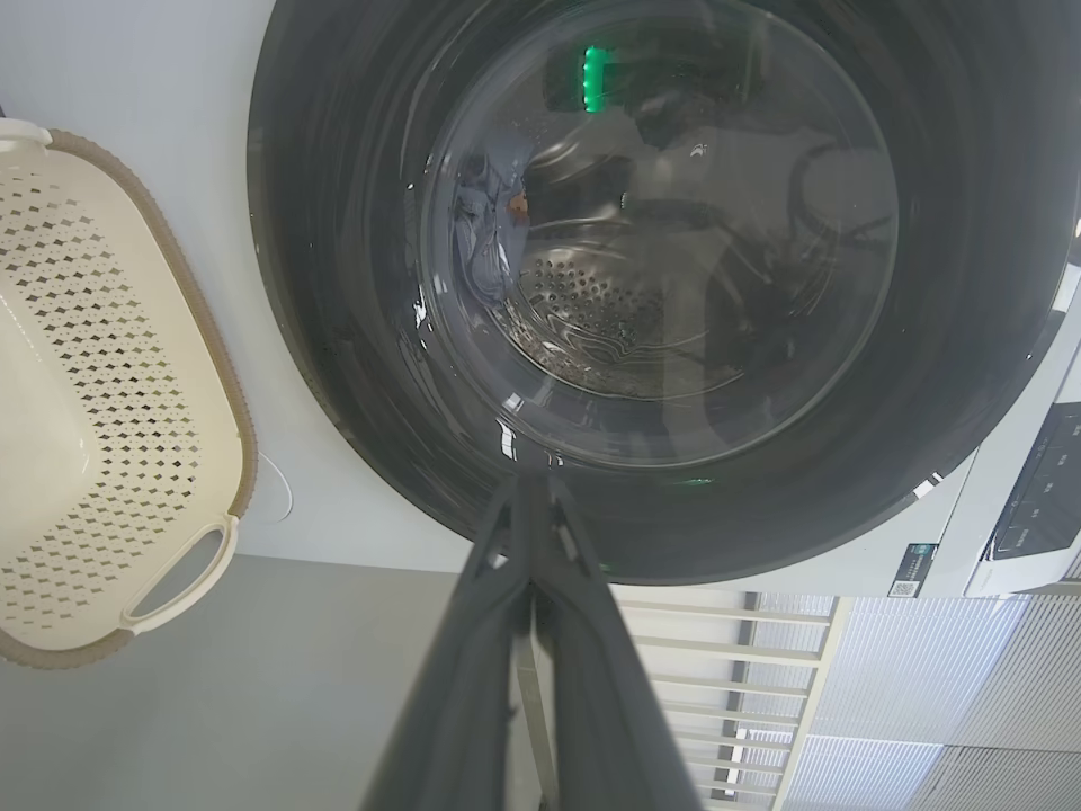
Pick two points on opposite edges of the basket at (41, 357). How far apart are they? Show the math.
True size ≈ 29.2 cm
Edge pixels: (41, 130), (41, 666)
Apparent size = 666 - 130 = 536 px
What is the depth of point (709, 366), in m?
0.386
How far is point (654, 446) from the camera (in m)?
0.407
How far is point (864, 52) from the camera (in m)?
0.268
